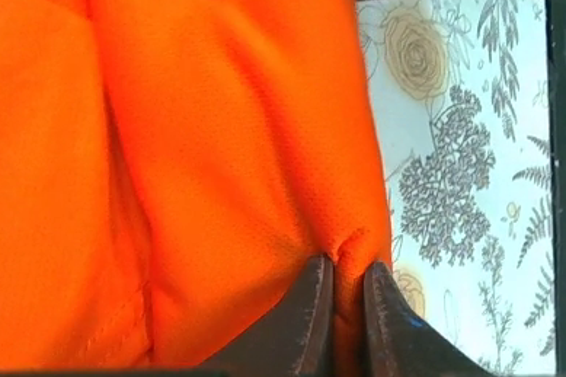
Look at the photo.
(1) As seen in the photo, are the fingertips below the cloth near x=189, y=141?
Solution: yes
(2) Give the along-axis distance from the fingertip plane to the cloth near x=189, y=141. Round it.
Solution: around 0.02 m
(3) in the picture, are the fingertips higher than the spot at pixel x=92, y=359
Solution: yes
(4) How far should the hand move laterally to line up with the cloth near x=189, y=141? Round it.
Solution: left 0.04 m
